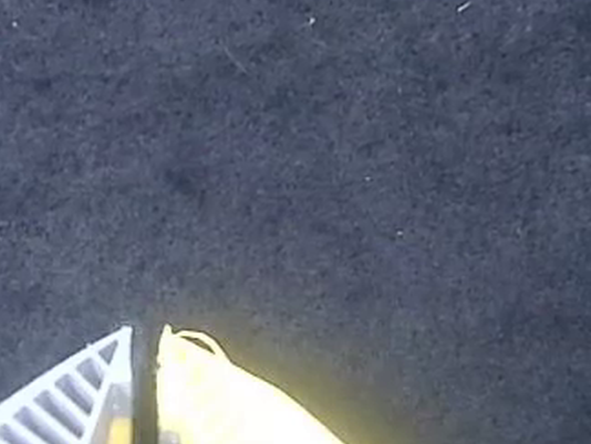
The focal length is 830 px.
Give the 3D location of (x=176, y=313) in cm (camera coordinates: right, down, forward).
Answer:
(-1.9, 1.5, 13.1)

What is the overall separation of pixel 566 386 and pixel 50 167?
0.091m

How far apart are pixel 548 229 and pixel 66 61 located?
86 mm

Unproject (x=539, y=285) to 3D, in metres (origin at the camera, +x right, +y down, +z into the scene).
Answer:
(0.039, 0.010, 0.138)

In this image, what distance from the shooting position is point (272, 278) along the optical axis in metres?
0.135

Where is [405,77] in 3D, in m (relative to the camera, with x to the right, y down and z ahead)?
(0.019, -0.024, 0.143)

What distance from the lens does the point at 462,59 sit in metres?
0.145

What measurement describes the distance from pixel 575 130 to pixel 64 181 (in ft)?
0.282

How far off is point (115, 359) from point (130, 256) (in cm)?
2.3

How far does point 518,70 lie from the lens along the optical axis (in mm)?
145

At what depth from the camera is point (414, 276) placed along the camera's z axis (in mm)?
137

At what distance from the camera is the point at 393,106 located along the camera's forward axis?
142 mm

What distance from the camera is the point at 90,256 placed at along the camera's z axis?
0.436 feet

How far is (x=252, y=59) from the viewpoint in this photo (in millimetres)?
141

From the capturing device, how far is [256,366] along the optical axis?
5.18 inches

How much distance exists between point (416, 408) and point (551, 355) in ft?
0.077

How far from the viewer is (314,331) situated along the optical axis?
5.26 inches
